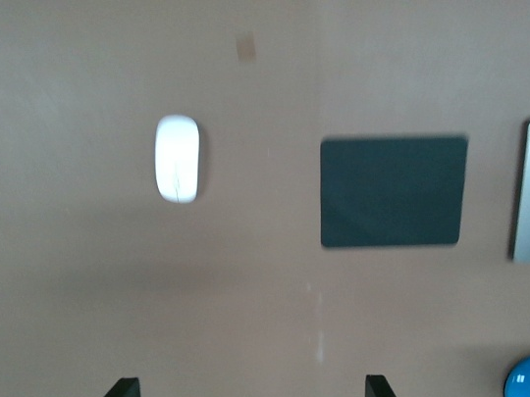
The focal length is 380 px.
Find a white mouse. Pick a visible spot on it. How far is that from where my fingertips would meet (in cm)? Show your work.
Where the fingertips would meet: pixel (255, 383), depth ≈ 16.4 cm
White mouse: pixel (176, 132), depth ≈ 51.9 cm
Ahead = object depth - fingertip depth = 51.9 - 16.4 = 35.5 cm
Right of the fingertips ≈ -13.0 cm
Down from the fingertips ≈ -20.8 cm
Total distance = √(ahead² + right² + down²) = √(35.5² + (-13.0)² + (-20.8)²) = 43.1 cm
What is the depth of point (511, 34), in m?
0.486
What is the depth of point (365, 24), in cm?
48.3
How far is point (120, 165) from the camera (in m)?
0.538
